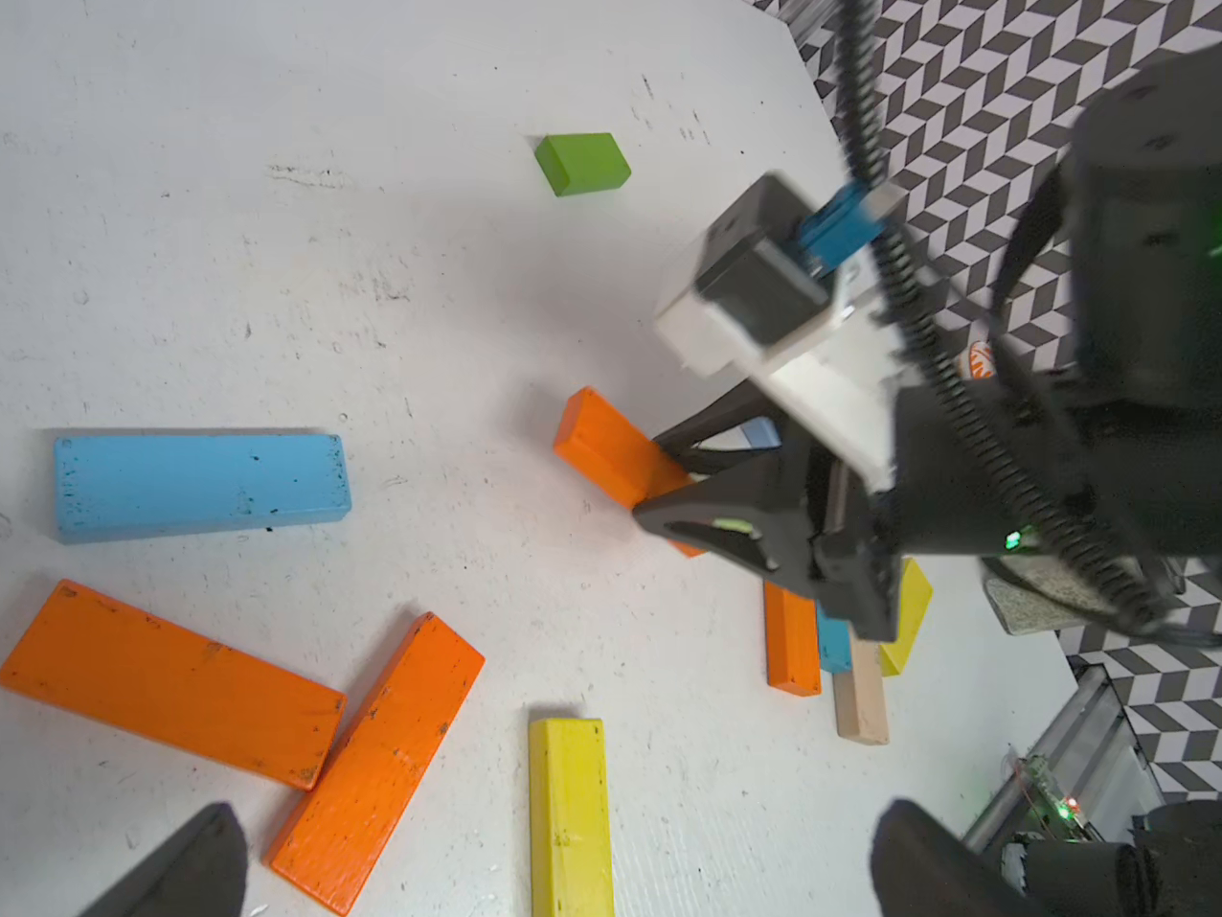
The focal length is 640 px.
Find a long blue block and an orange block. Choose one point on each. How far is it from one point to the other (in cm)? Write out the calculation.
Long blue block: pixel (134, 484), depth: about 20.4 cm
Orange block: pixel (332, 839), depth: about 20.4 cm
Gap in the image plane: about 12.3 cm
Depth gap = 20.4 - 20.4 = 0.0 cm
Straight-line distance = sqrt(gap in the image plane^2 + depth gap^2) = sqrt(12.3^2 + 0.0^2) = 12.3 cm
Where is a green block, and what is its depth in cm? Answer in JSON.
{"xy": [581, 161], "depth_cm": 39.8}
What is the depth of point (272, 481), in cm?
22.8
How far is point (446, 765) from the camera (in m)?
0.241
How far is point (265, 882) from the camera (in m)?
0.198
